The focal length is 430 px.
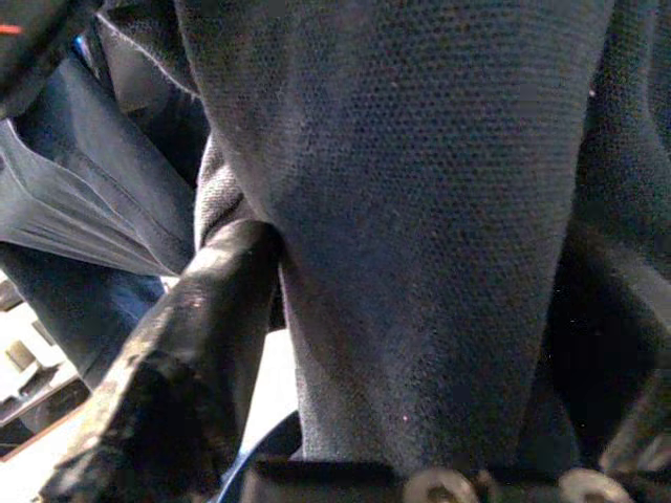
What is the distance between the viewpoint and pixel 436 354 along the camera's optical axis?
6.4cm

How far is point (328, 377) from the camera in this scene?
9.5 cm

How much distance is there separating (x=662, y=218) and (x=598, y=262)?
28 mm

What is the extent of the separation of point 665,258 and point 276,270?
0.08 metres

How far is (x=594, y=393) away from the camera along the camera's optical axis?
6.3cm

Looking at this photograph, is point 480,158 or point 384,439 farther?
point 384,439

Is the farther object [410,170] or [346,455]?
[346,455]

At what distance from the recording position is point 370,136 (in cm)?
6.1

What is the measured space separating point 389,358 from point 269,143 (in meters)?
0.04

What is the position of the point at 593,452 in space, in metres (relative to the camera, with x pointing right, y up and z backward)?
(0.039, -0.032, -0.063)

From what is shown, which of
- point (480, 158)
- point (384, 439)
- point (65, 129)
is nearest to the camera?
point (480, 158)

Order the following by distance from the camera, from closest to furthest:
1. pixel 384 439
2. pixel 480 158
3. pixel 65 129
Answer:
pixel 480 158
pixel 384 439
pixel 65 129

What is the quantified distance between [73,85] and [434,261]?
260mm

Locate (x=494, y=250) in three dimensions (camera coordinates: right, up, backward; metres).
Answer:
(0.022, -0.001, -0.059)

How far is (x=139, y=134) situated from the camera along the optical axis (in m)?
0.26

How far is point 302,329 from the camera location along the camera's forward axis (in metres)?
0.10

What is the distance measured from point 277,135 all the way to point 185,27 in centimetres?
3.0

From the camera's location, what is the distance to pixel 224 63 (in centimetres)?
7.9

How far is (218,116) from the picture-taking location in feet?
0.28

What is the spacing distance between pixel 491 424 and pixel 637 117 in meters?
0.06

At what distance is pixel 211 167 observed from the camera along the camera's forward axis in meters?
0.12

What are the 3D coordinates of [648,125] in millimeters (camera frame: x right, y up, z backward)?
(59, 22, -80)
